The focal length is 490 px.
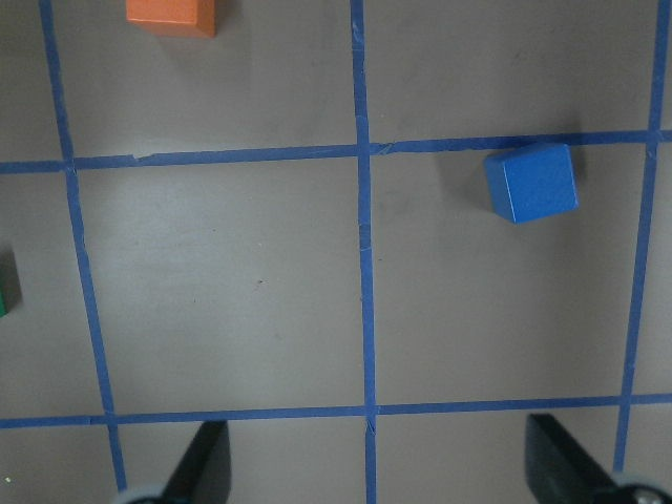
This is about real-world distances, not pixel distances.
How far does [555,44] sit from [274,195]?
0.831ft

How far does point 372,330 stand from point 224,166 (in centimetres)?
19.1

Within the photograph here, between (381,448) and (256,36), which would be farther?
(381,448)

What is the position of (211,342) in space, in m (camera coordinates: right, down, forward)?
(-0.114, 0.082, 0.441)

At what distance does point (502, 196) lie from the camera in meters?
0.37

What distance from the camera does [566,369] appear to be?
0.44 meters

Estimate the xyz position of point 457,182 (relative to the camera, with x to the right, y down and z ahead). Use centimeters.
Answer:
(9.9, -5.8, 40.6)

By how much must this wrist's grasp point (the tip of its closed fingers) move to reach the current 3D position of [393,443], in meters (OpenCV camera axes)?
(0.040, 0.124, 0.303)

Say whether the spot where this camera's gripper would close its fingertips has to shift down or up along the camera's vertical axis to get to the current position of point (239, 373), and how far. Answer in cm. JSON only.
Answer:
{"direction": "down", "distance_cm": 5.4}

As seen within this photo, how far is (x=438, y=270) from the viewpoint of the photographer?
424 millimetres

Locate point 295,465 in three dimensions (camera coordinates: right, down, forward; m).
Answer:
(-0.041, 0.206, 0.470)

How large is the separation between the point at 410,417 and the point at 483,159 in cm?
24.3

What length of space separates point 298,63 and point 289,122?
0.05 meters

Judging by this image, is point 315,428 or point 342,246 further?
point 315,428

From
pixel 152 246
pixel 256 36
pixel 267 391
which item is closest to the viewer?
pixel 256 36

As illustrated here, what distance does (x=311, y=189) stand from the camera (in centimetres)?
40.9

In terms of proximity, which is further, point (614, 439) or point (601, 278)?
point (614, 439)

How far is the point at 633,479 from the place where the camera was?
18.48 inches

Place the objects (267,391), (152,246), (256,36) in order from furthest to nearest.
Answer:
1. (267,391)
2. (152,246)
3. (256,36)

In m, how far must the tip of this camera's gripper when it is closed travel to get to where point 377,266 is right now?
0.27

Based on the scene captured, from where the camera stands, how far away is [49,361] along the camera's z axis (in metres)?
0.45

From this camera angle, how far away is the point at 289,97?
0.39 m

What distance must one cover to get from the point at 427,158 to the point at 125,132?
24.9 centimetres

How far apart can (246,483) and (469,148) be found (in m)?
0.38

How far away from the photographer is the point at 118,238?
0.42 metres

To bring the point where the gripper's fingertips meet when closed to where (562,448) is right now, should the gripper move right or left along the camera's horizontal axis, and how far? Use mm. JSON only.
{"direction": "right", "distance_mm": 44}

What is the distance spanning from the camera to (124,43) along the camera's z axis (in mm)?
384
